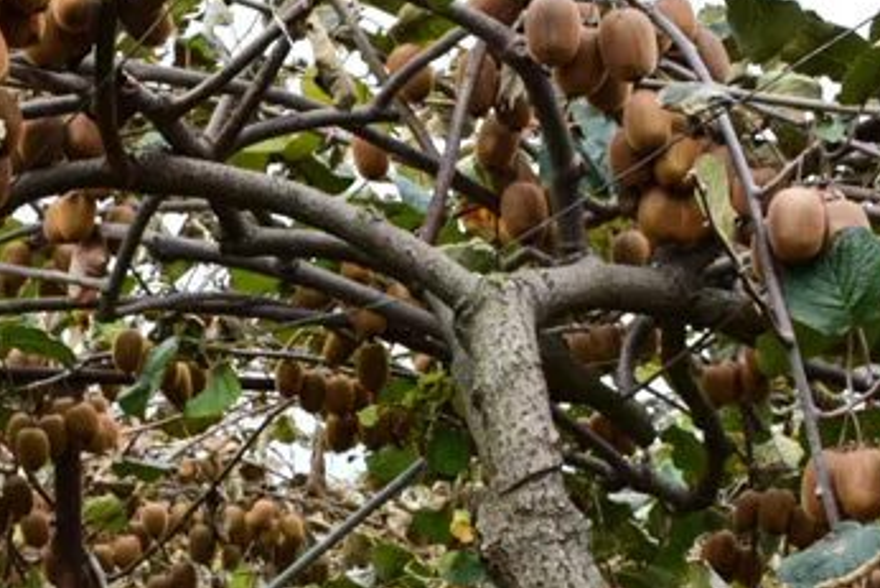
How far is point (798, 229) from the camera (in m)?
1.514
